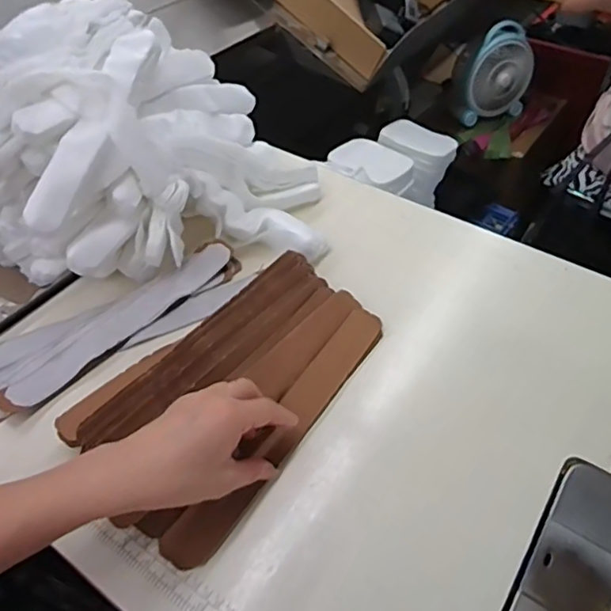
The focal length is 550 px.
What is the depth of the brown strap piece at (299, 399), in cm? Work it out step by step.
Edges: (379, 319), (173, 563)
Physical size ≈ 28.0 cm
Size in pixels = sqrt((379 - 173)^2 + (563 - 319)^2) = 319 px
Distance from the camera = focal length * physical size / size in pixels = 550 * 28.0 / 319 = 48.3 cm
